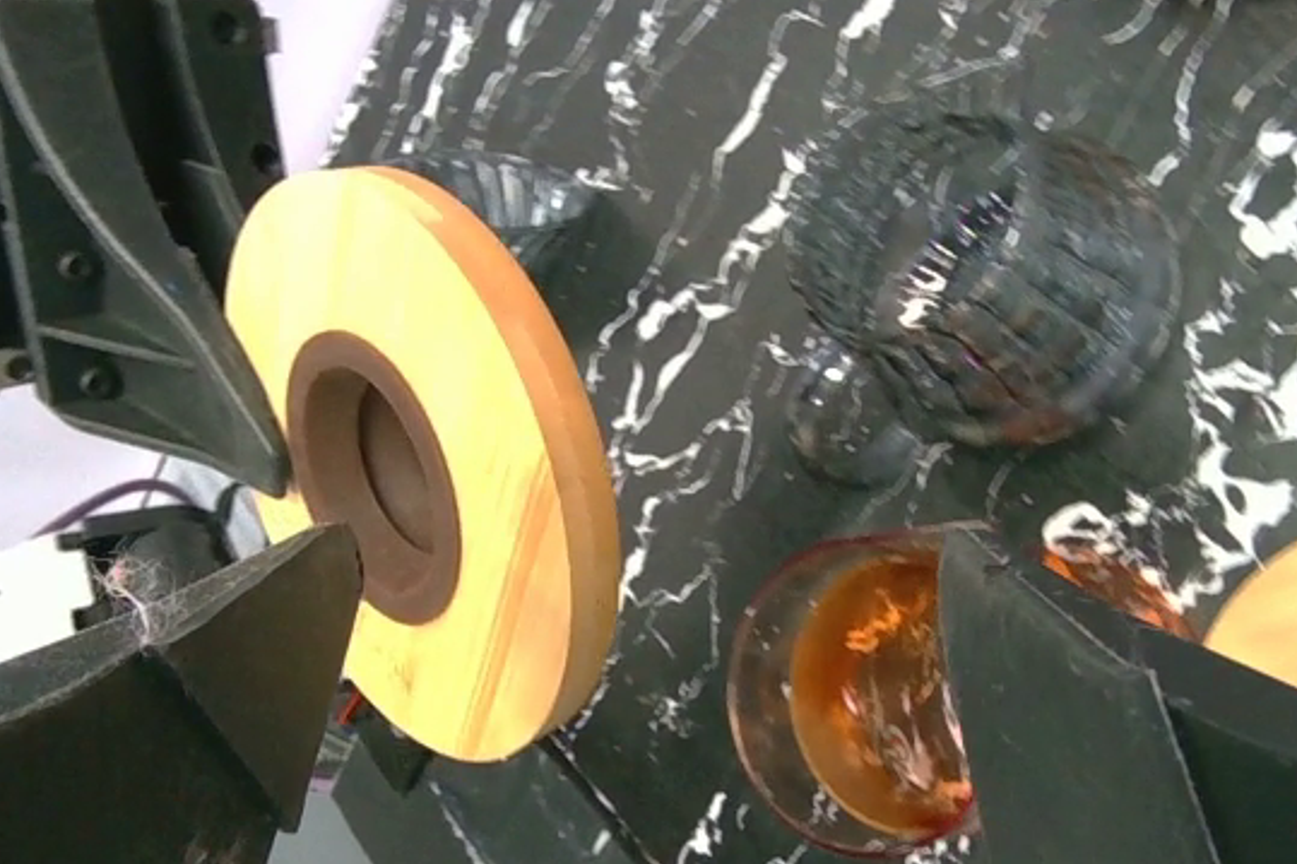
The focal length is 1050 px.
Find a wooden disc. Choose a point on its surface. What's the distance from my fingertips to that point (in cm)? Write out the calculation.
Where the fingertips would meet: pixel (639, 551), depth ≈ 14.9 cm
Wooden disc: pixel (383, 309), depth ≈ 18.5 cm
Forward = object depth − fingertip depth = 18.5 − 14.9 = 3.6 cm
Right of the fingertips ≈ -4.7 cm
Down from the fingertips ≈ -3.8 cm
Straight-line distance = √(forward² + right² + down²) = √(3.6² + (-4.7)² + (-3.8)²) = 7.0 cm
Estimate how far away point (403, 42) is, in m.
0.670
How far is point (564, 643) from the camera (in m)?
0.175
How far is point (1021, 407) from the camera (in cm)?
32.2
